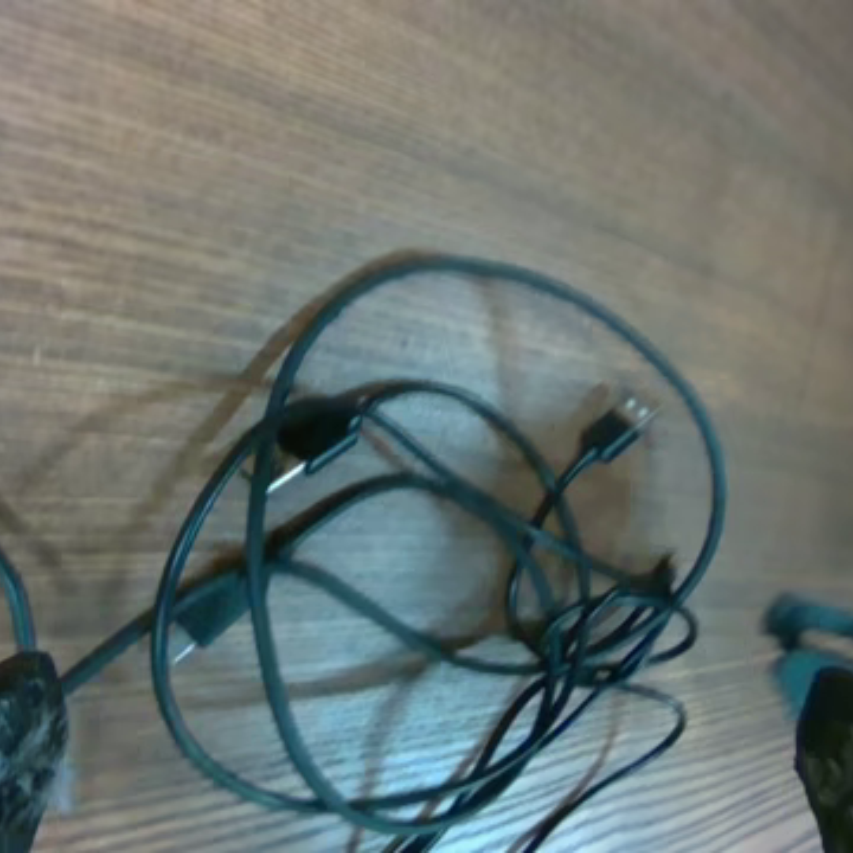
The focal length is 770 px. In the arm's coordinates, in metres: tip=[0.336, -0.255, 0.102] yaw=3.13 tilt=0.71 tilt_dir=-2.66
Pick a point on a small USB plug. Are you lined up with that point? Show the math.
Small USB plug: at (612, 434)
Spot straight below the gripper: (149, 512)
Offset right in the image: about 0.166 m
Offset up in the image: about 0.006 m
Image right, in the arm's axes = (cos(yaw), sin(yaw)) = (cos(3.13), sin(3.13)) = (-1.000, 0.012)
Image up, in the arm's axes = (-sin(yaw), cos(yaw)) = (-0.012, -1.000)
Move = offset right * image right + offset up * image up = 0.166 * (-1.000, 0.012) + 0.006 * (-0.012, -1.000) = (-0.166, -0.004) m
Target = tip + move = (0.336, -0.255) + (-0.166, -0.004) = (0.170, -0.259) m
Length of the move = sqrt((-0.166)^2 + (-0.004)^2) = 0.166 m
Lined up (within 0.02 m)? 0.166 >= 0.02, so no
